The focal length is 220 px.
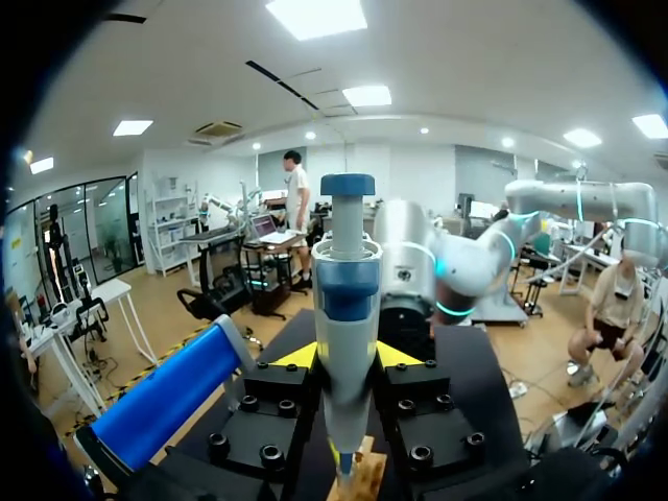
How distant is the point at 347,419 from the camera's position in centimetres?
10.3

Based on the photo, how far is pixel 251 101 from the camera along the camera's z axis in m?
2.303

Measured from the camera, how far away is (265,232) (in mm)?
2260

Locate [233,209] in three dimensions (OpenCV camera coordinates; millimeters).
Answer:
(-1373, -636, 2450)

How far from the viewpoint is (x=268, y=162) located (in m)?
5.682

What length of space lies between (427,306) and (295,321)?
0.578 meters

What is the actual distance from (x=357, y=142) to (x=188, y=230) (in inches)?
171.20

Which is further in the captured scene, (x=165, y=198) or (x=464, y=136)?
(x=464, y=136)

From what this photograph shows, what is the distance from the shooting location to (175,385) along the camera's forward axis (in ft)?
0.544

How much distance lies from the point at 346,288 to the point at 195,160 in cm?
556.7

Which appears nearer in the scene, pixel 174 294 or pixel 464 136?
pixel 174 294

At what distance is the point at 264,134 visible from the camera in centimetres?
361.1

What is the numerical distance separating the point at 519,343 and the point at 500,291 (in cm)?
69.8

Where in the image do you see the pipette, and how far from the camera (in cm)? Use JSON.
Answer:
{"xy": [347, 292], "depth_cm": 7.9}

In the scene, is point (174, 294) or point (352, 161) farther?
point (352, 161)

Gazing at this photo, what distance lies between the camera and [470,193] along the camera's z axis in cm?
455.1

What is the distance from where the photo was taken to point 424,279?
269 millimetres

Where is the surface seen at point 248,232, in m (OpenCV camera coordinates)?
(-1.174, -0.350, 2.543)
